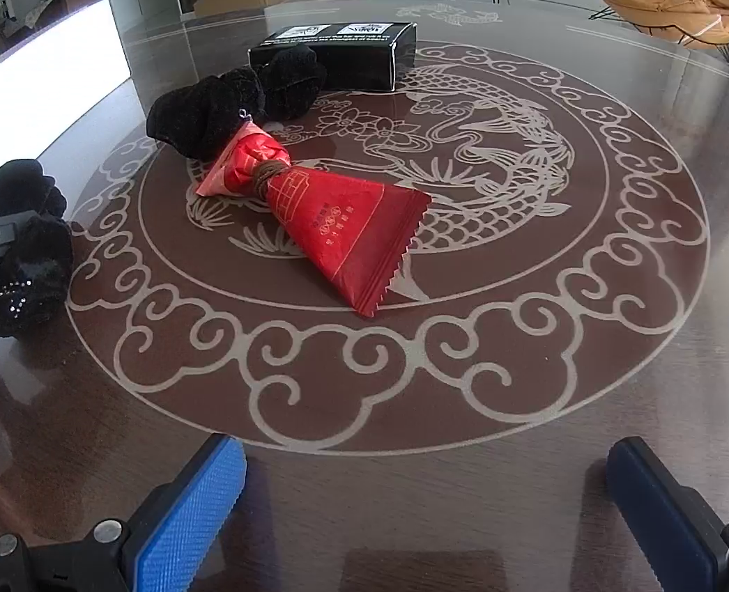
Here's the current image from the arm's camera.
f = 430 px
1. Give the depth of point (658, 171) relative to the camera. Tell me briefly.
Somewhere near 18.7 centimetres.
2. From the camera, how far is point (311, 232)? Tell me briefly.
Roughly 15.0 centimetres from the viewpoint.
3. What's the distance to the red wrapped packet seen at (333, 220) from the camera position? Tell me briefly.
Looks like 14.8 centimetres.
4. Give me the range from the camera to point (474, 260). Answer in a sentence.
The camera is 15.7 centimetres from point (474, 260).
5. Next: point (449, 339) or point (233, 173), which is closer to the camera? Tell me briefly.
Point (449, 339).
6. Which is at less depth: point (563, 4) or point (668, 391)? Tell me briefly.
Looks like point (668, 391).
